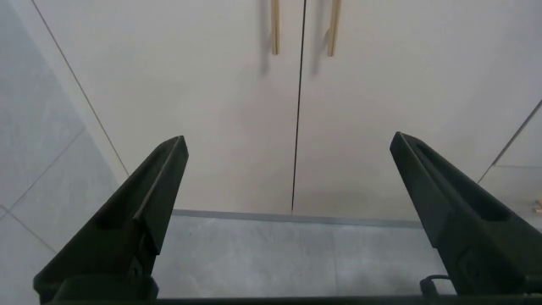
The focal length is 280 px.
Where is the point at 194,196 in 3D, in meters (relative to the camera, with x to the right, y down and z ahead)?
(-0.181, 0.099, 0.666)

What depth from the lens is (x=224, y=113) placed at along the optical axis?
0.499 m

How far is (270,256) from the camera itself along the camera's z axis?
2.396ft

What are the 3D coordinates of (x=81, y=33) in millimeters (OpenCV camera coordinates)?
(-283, -184, 410)

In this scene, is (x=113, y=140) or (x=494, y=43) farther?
(x=113, y=140)

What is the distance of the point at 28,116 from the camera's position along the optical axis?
0.423 m

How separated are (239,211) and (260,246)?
0.424ft

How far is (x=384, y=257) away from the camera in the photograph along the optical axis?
728mm

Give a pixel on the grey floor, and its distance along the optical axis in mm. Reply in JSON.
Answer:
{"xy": [279, 254], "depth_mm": 734}

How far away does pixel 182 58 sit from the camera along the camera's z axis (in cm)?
43.0

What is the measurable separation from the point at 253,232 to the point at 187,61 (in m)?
0.515

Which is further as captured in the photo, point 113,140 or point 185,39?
point 113,140

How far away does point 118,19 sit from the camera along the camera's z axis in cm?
39.3

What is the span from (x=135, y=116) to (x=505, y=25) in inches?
23.69

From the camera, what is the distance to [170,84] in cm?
46.3

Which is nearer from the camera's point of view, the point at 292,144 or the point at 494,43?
the point at 494,43

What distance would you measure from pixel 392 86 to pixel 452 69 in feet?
0.295

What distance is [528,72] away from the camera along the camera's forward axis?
1.372ft

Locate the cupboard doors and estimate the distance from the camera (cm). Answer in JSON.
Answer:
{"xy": [292, 110], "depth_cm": 48.8}
